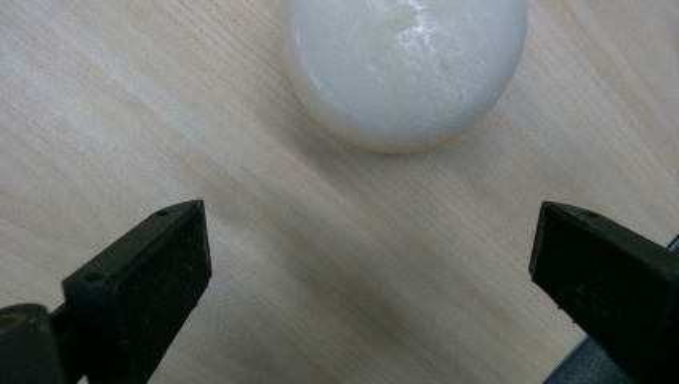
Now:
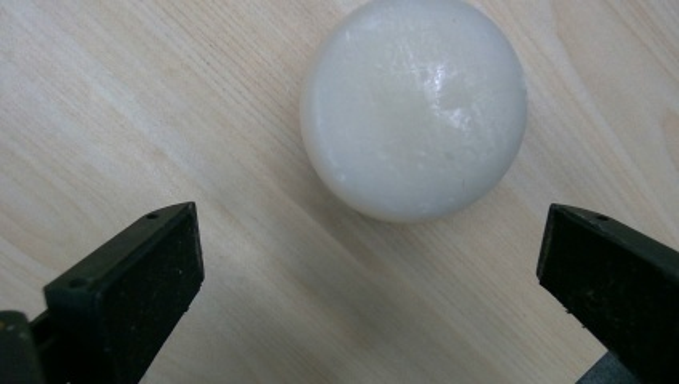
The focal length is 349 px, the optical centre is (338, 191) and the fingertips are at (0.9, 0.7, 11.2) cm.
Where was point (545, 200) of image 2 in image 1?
[551, 132]
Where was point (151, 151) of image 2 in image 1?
[128, 101]
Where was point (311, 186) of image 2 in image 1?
[300, 129]
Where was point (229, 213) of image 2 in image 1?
[217, 164]
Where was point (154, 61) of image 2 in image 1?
[124, 3]
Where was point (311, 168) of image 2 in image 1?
[299, 108]
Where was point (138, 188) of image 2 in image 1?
[117, 141]
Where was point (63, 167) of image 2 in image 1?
[35, 123]
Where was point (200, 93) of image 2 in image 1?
[176, 36]
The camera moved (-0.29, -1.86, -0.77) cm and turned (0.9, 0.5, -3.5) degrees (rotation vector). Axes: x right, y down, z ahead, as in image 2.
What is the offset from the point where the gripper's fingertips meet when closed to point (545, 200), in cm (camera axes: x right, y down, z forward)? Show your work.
In image 1: (551, 132)
Lens distortion: small
Corrected for the turn = (551, 132) rotated by (-0.9, -0.5, 3.5) degrees = (549, 151)
Shift in y = 151 - 200 = -49 px
Pixels from centre = 151 - 191 = -40 px
Depth = (focal length × move down - pixels from centre × move ahead) / shift = (349 × (-1.86) - (-40) × (-0.77)) / (-49) = (-649.14 - 30.8) / (-49) = -679.94 / (-49) = 13.9 cm
Right of the camera = (x - centre x) × depth / focal length = (545 - 338) × 13.9 / 349 = 8.2 cm
Down from the camera = (y - centre y) × depth / focal length = (200 - 191) × 13.9 / 349 = 0.4 cm
From the fingertips = (right, down, depth) - fingertips = (8.2, 0.4, 13.9) - (0.9, 0.7, 11.2) = (7.3, -0.3, 2.7) cm
Would the fingertips close on that exact spot? no
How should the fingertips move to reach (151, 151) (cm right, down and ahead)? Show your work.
In image 1: (128, 101)
Lens distortion: small
Corrected for the turn = (128, 101) rotated by (-0.9, -0.5, 3.5) degrees = (130, 94)
Shift in y = 94 - 151 = -57 px
Pixels from centre = 94 - 191 = -97 px
Depth = (focal length × move down - pixels from centre × move ahead) / shift = (349 × (-1.86) - (-97) × (-0.77)) / (-57) = (-649.14 - 74.69) / (-57) = -723.83 / (-57) = 12.7 cm
Right of the camera = (x - centre x) × depth / focal length = (151 - 338) × 12.7 / 349 = -6.8 cm
Down from the camera = (y - centre y) × depth / focal length = (151 - 191) × 12.7 / 349 = -1.5 cm
From the fingertips = (right, down, depth) - fingertips = (-6.8, -1.5, 12.7) - (0.9, 0.7, 11.2) = (-7.7, -2.2, 1.5) cm
Would the fingertips close on that exact spot? no
